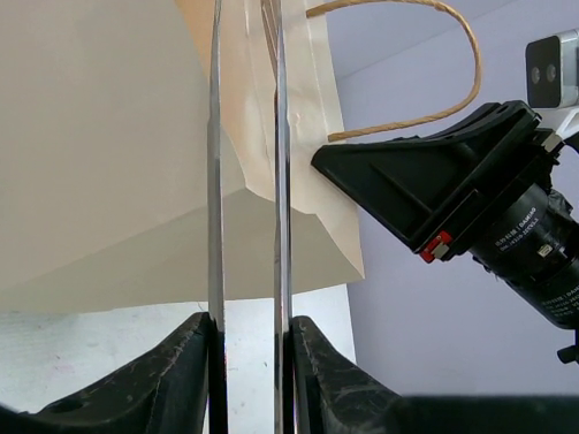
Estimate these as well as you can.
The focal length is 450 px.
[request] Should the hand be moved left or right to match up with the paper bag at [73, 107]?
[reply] The side of the gripper that the paper bag at [73, 107] is on is the left.
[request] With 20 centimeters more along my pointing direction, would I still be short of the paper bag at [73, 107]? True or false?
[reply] false
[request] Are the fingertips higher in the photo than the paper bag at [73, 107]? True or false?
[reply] False.
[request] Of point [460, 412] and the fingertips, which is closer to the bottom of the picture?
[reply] Point [460, 412] is nearer the bottom of the picture than the fingertips.
